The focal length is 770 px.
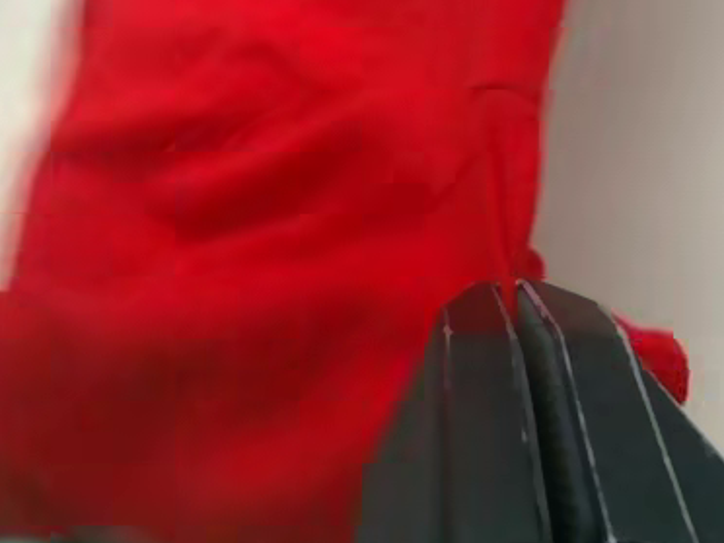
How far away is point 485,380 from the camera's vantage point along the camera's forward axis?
68 mm

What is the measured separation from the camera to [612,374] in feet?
0.221

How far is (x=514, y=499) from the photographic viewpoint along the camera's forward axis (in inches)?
2.30

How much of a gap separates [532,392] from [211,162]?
0.475 ft

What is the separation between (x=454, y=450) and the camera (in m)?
0.062

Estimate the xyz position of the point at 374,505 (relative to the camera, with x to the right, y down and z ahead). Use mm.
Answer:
(1, 19, 62)

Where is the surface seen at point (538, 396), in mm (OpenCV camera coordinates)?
(16, 11, 69)

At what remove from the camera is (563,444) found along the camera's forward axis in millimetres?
63

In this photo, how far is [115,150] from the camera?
22.1cm

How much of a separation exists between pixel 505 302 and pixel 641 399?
0.023 metres

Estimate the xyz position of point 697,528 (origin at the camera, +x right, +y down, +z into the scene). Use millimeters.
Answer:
(25, 20, 57)

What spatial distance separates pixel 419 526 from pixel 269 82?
6.35 inches

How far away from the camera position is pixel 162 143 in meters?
0.214

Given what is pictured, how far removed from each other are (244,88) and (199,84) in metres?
0.017

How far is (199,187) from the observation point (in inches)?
7.56

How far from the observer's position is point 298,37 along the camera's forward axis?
8.05 inches
